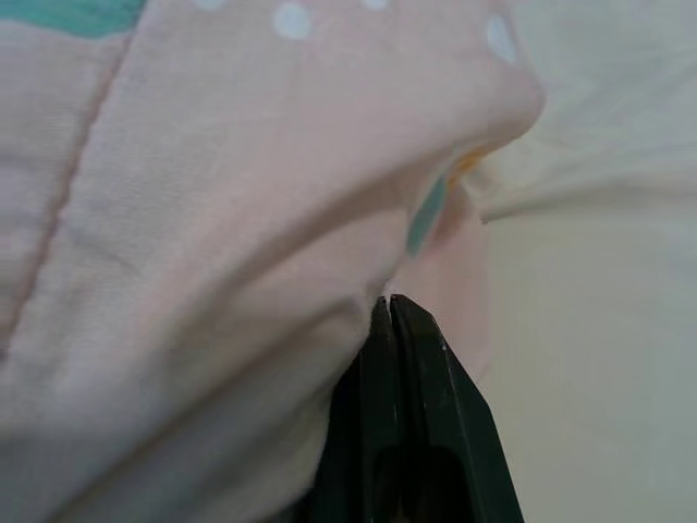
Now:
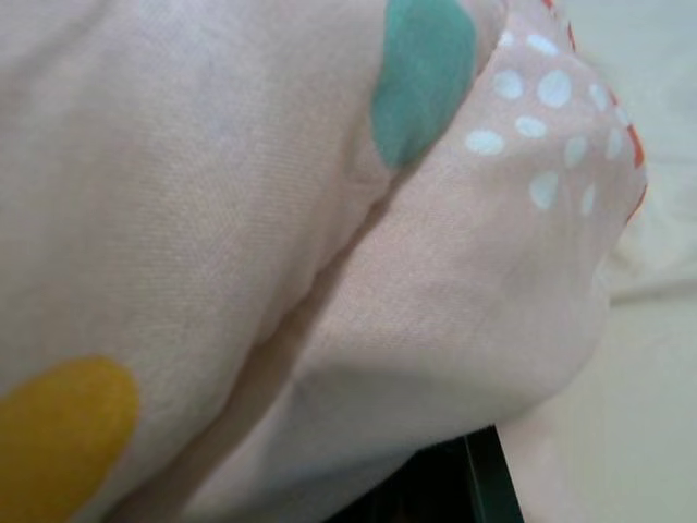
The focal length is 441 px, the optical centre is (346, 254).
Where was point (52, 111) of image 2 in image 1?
out of view
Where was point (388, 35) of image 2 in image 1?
out of view
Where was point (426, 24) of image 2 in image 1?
out of view
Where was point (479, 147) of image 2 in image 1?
out of view
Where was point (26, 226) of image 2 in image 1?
out of view
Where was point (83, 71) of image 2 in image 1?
out of view
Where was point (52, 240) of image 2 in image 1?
out of view
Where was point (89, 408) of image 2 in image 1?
out of view
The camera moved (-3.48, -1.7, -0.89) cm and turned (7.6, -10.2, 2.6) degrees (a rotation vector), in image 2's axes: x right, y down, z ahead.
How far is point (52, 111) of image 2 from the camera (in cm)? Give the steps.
Match in image 1: out of view, so can't triangulate
Estimated depth ≈ 4.4 cm
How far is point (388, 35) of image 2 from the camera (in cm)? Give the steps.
Match in image 1: out of view, so can't triangulate
Estimated depth ≈ 5.8 cm
